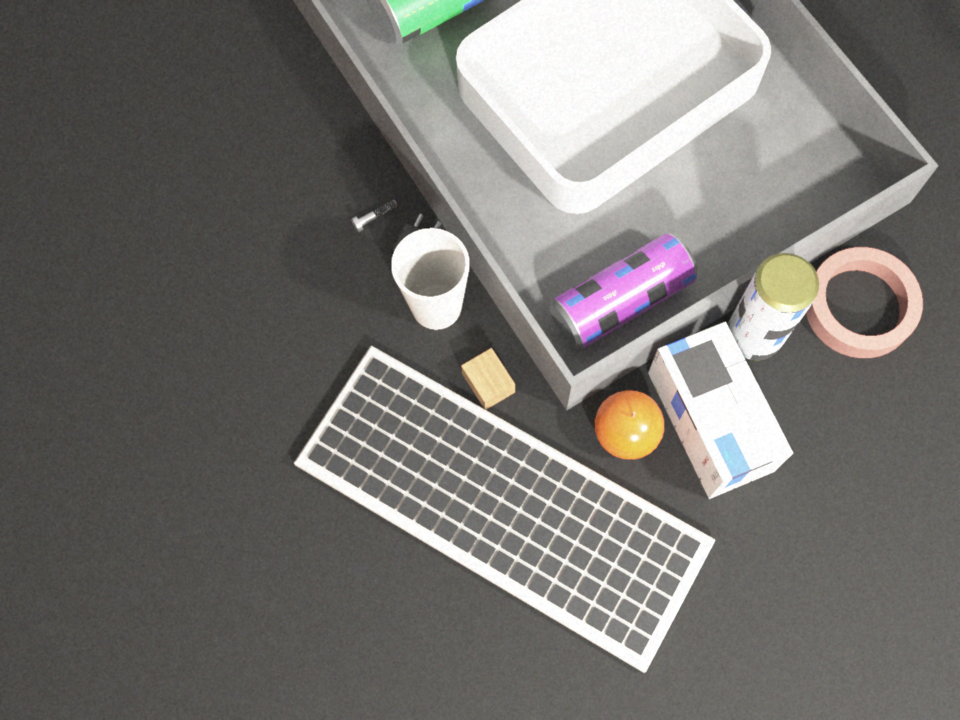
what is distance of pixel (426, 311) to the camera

Depth: 1.01 meters.

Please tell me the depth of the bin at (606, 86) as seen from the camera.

About 1.15 meters.

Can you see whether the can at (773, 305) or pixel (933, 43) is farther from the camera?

Pixel (933, 43) is more distant.

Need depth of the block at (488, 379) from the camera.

Around 1.03 meters.

